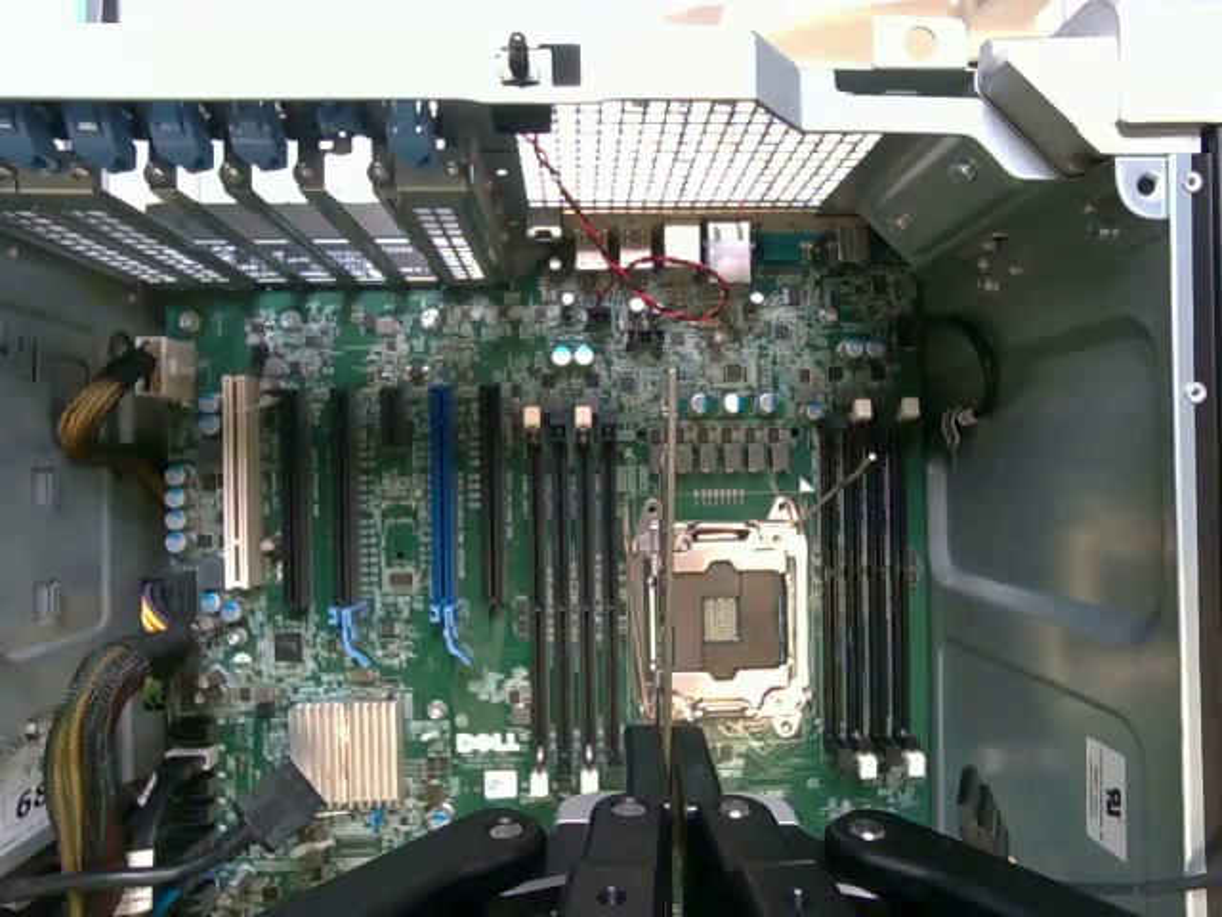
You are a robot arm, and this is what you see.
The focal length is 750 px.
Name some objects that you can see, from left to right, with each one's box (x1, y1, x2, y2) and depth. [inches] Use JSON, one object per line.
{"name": "blue plastic latch", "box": [63, 101, 137, 172], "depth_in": 7.7}
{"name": "blue plastic latch", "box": [147, 101, 214, 172], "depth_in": 7.7}
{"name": "green computer motherboard", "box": [168, 250, 930, 913], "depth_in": 12.6}
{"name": "white expansion slot", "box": [221, 376, 263, 588], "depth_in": 12.0}
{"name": "blue plastic latch", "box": [227, 101, 288, 172], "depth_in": 7.8}
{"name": "black RAM slot", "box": [279, 390, 313, 613], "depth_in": 12.4}
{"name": "blue plastic latch", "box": [315, 101, 361, 138], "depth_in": 8.0}
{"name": "black RAM slot", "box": [330, 390, 361, 606], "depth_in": 12.3}
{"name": "blue plastic latch", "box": [388, 101, 437, 168], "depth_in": 7.8}
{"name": "blue expansion slot", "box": [430, 386, 472, 665], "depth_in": 12.3}
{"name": "black RAM slot", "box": [479, 384, 506, 609], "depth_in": 12.5}
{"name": "black RAM slot", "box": [527, 432, 550, 760], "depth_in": 12.7}
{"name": "black RAM slot", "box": [550, 409, 573, 776], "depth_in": 12.1}
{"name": "black RAM slot", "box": [577, 430, 598, 757], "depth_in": 12.7}
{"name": "black RAM slot", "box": [600, 413, 621, 764], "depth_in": 12.4}
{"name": "black RAM slot", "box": [815, 428, 846, 753], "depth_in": 12.8}
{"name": "black RAM slot", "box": [865, 430, 890, 747], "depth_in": 12.9}
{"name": "black RAM slot", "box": [888, 432, 911, 745], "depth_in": 12.9}

